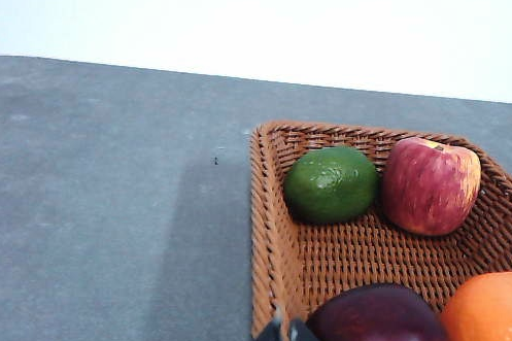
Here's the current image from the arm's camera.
is the green fruit thinner than 2 inches across
A: No
B: Yes
Answer: A
Work out how far the red apple at column 431, row 181 is from the camera's viewpoint.
A: 19.1 inches
B: 13.0 inches
C: 8.9 inches
Answer: B
Jaw opening for the red apple at column 431, row 181?
A: 2.7 inches
B: 4.3 inches
Answer: A
If you stretched a string from the green fruit at column 332, row 181 straight to the red apple at column 431, row 181, how long would it be?
A: 2.7 inches
B: 0.8 inches
C: 0.4 inches
D: 1.5 inches
Answer: A
Along the viewing direction, how far away is the green fruit?
A: 13.2 inches
B: 3.8 inches
C: 7.1 inches
D: 2.0 inches
Answer: A
How far back from the lens is the basket?
A: 7.6 inches
B: 12.7 inches
Answer: B
